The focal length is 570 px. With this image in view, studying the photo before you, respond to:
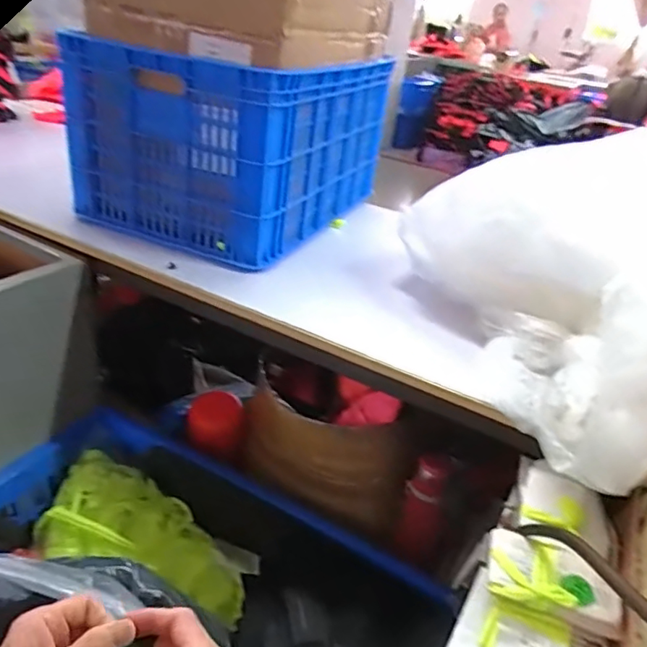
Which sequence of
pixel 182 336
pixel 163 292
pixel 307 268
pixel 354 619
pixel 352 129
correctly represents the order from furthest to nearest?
1. pixel 182 336
2. pixel 352 129
3. pixel 307 268
4. pixel 163 292
5. pixel 354 619

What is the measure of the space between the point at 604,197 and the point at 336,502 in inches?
25.03

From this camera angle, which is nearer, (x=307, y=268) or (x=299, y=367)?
(x=307, y=268)

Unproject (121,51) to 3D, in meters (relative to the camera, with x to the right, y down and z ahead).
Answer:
(-0.281, -0.378, 0.798)

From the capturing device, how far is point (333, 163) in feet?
3.443

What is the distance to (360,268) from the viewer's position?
102.0 centimetres

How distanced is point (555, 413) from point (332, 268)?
49.4 cm

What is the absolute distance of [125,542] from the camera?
97.7 cm

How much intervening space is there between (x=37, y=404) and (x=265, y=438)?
38.4cm

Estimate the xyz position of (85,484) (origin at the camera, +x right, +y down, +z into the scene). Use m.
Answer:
(-0.426, 0.288, 1.025)

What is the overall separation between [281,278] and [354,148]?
350 mm

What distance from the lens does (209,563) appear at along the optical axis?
99.8cm

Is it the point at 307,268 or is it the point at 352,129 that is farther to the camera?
the point at 352,129

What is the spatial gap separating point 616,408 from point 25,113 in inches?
61.32

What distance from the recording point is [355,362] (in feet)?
2.501

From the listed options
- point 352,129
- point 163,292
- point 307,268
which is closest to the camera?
point 163,292

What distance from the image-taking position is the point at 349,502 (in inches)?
38.46

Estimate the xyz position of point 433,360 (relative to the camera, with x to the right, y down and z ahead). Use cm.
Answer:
(15.4, 5.1, 80.3)

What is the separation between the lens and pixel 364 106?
3.628ft

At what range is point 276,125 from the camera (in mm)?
832

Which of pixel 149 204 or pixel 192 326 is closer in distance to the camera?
pixel 149 204

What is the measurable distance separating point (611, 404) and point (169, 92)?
712 mm

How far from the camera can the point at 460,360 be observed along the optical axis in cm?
77.0
